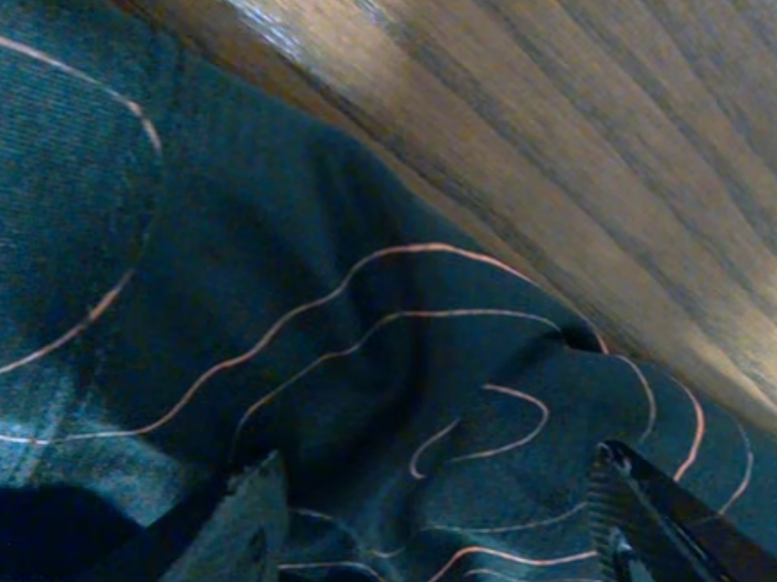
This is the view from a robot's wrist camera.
To bring the fingertips to the fabric located at (179, 301), the gripper must move 33 mm to the left, 36 mm up and 5 mm back.
